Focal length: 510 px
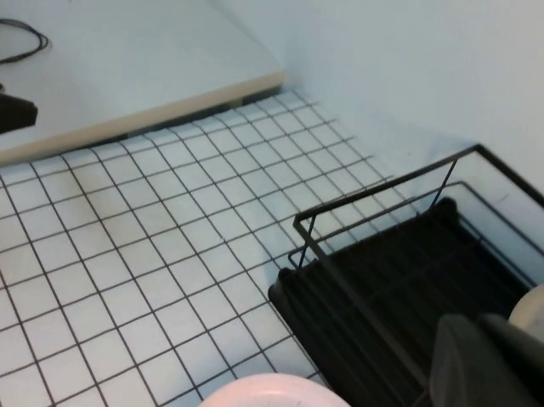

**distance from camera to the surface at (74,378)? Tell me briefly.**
516 millimetres or so.

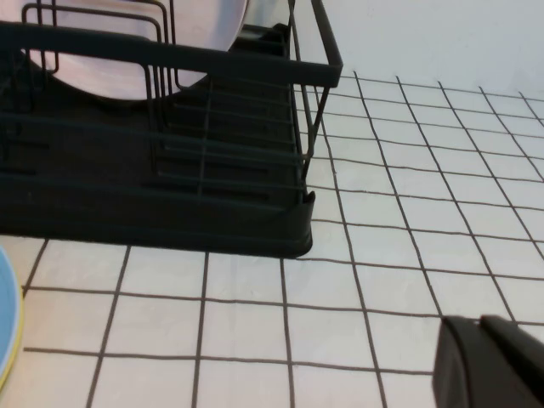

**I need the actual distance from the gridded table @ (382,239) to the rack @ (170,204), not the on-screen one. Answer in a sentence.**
I'd say 163 millimetres.

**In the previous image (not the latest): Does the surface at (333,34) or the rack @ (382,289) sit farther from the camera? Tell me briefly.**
the surface at (333,34)

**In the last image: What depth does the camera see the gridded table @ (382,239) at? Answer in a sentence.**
I'd estimate 397 millimetres.

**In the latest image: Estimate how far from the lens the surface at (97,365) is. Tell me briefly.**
Around 284 millimetres.

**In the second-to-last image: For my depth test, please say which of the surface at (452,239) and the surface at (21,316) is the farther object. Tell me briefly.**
Looks like the surface at (452,239).

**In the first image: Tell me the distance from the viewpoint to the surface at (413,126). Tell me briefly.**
744 millimetres or so.

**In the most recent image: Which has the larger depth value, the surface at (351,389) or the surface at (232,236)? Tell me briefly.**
The surface at (232,236), by depth.

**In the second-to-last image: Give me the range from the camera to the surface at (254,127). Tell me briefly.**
Around 825 millimetres.

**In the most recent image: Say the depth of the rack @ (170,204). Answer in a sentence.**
It's 357 millimetres away.

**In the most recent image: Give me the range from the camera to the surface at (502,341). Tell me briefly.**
Estimated at 99 millimetres.

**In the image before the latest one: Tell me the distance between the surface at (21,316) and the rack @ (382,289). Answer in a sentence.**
My estimate is 416 millimetres.

